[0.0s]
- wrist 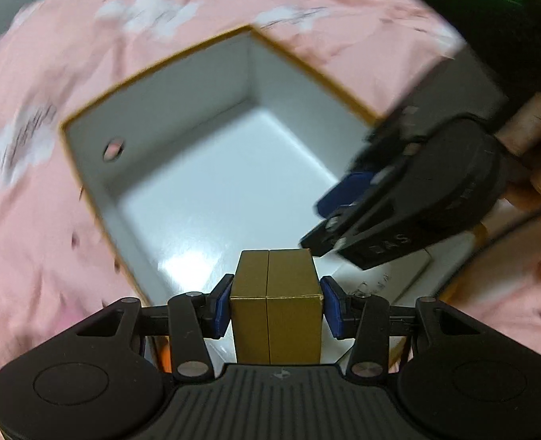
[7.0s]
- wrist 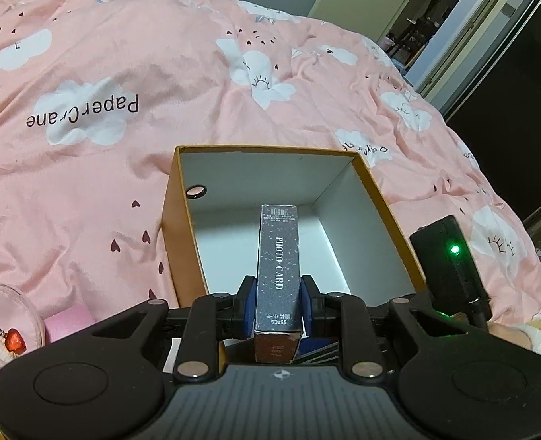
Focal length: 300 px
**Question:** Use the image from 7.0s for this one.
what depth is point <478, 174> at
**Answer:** 0.671 metres.

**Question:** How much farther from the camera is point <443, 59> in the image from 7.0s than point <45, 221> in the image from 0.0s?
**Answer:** 2.174 metres.

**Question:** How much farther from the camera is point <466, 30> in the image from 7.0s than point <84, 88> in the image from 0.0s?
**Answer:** 1.809 metres.

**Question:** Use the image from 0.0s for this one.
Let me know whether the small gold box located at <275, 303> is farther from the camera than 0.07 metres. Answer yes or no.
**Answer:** Yes.

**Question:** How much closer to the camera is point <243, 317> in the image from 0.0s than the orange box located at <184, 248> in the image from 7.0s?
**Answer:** 0.101 metres.

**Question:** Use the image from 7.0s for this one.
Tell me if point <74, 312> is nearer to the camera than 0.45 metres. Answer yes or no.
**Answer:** Yes.

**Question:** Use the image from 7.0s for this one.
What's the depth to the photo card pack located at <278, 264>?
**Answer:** 0.147 metres.

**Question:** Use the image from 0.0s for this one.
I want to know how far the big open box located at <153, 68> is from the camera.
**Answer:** 0.231 metres.

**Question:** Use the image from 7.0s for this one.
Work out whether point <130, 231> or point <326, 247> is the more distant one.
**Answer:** Point <326, 247>.

